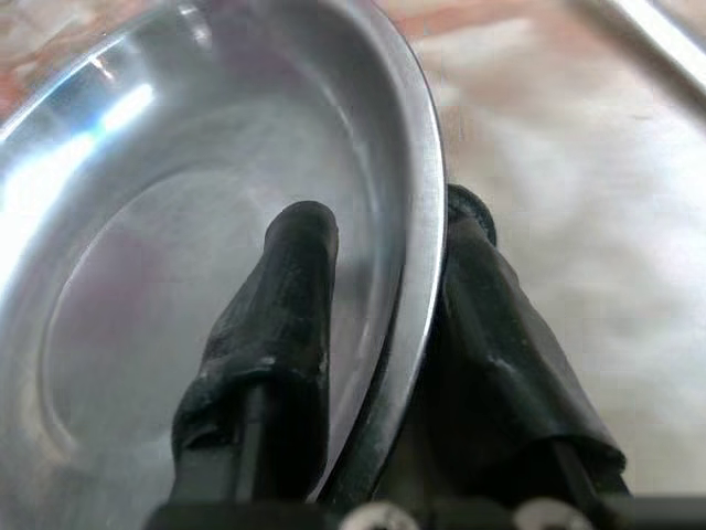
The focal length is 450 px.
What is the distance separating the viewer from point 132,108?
16.9 cm

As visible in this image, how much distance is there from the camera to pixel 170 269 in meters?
0.14

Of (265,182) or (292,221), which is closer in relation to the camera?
(292,221)

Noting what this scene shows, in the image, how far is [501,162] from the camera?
0.367 ft

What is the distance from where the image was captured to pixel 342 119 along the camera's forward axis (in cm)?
11.9

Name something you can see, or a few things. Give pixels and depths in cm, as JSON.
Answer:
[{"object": "plate", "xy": [200, 221], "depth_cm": 14.4}]

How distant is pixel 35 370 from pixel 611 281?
0.17 meters

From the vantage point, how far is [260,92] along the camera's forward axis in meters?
0.14

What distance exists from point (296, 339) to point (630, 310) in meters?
0.07

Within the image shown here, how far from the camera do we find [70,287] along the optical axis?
6.43 inches

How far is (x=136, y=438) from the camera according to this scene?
0.11m

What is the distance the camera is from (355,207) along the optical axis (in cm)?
11.1

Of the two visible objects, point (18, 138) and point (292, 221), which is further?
point (18, 138)

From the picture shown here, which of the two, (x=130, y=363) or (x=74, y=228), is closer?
(x=130, y=363)

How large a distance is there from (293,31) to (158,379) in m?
0.10

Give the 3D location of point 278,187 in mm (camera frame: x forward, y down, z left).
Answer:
(130, -21, 21)

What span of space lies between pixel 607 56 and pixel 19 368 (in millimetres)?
194

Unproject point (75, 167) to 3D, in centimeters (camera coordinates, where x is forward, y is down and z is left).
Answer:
(17.4, -3.6, 10.7)
